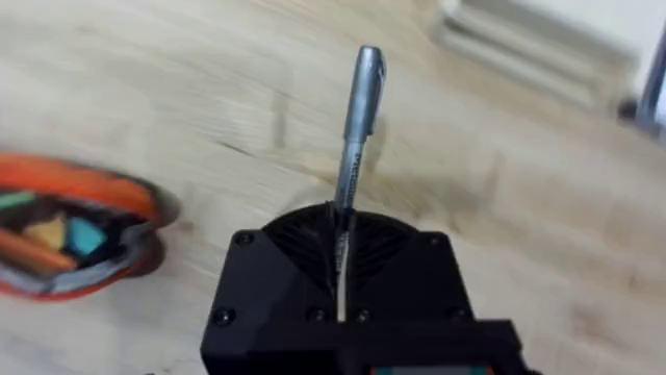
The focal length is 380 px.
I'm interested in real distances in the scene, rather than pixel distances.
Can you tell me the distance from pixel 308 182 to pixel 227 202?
0.256 ft

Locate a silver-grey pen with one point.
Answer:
[359, 116]

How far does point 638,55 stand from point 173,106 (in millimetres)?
415

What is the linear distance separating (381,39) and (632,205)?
0.30 m

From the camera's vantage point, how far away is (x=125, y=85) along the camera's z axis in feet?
1.17

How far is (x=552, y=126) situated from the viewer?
373 millimetres

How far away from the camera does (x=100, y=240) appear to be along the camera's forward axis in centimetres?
31.8

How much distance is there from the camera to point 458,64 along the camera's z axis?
371 millimetres

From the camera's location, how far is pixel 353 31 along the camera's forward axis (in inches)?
14.49

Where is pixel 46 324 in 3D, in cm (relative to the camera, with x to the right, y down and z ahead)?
(-26.2, 12.9, 34.2)

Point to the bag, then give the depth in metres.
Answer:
(73,229), 0.315 metres

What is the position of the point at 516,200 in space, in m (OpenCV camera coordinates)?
(0.174, 0.018, 0.369)

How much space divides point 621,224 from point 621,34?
0.585ft

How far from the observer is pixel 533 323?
1.196 feet

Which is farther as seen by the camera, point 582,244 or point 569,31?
point 582,244

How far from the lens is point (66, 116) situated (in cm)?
35.3

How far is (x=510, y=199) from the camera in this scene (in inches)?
14.52

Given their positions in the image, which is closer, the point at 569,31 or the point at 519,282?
the point at 569,31
